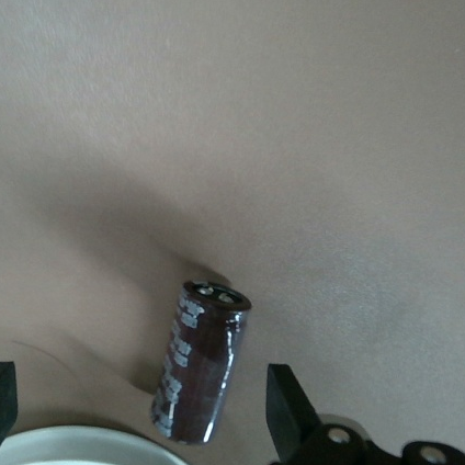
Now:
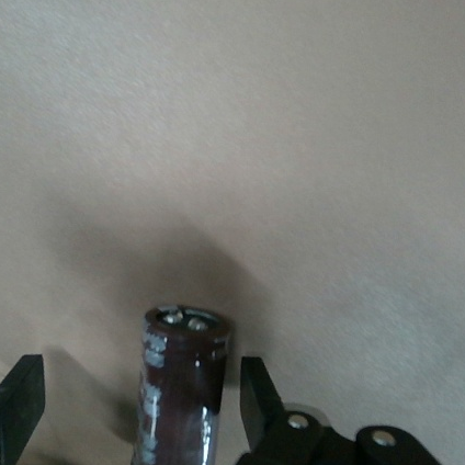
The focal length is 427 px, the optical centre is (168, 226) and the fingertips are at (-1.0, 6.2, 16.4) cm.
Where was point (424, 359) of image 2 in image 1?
[383, 308]
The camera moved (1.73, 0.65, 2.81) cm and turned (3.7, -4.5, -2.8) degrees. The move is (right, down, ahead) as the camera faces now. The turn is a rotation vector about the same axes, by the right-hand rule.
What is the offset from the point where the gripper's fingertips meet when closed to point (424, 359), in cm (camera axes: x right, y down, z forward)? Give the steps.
In image 1: (383, 308)
Lens distortion: small
With the camera's turn undone = (383, 308) rotated by (-3.7, 4.5, 2.8) degrees = (425, 353)
Shift in y = 353 - 359 = -6 px, too small to triangulate
Estimated depth ≈ 15.3 cm
Right of the camera = (x - centre x) * depth / focal length = (424 - 168) * 15.3 / 427 = 9.2 cm
Down from the camera = (y - centre y) * depth / focal length = (359 - 226) * 15.3 / 427 = 4.8 cm
Offset = (right, down, depth) - fingertips = (9.2, 4.8, 15.3) - (-1.0, 6.2, 16.4) = (10.2, -1.4, -1.1) cm
If I closed now, would that point be between the fingertips? no
